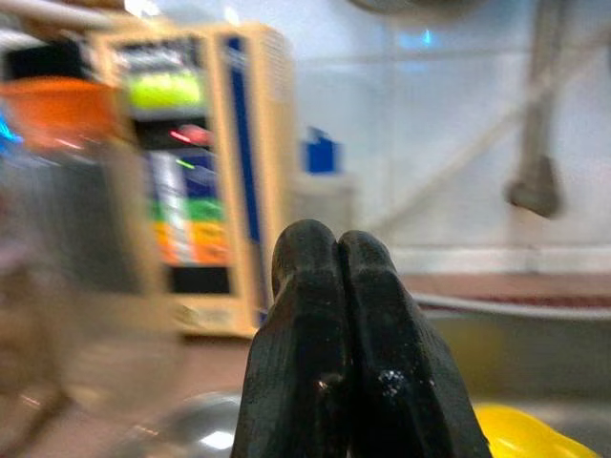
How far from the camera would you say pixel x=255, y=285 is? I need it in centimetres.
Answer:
33.9 centimetres
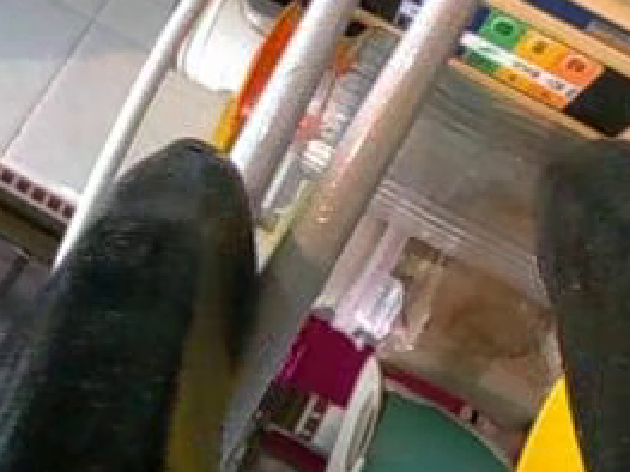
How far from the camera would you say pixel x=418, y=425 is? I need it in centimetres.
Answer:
58.6 centimetres
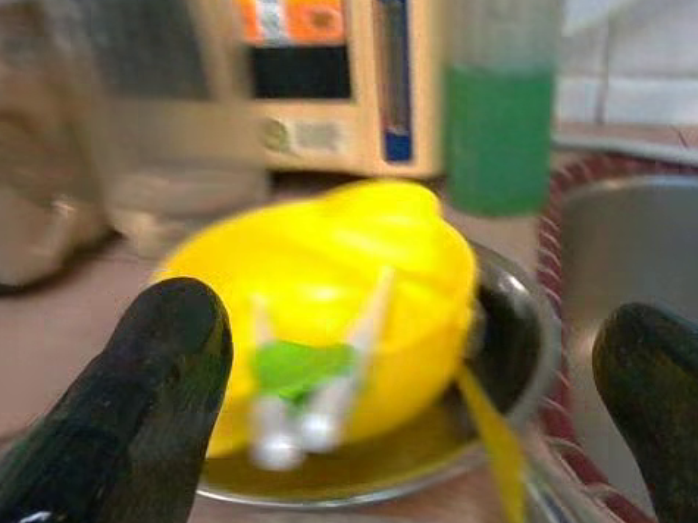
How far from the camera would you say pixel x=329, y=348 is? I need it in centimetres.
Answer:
16.0 centimetres
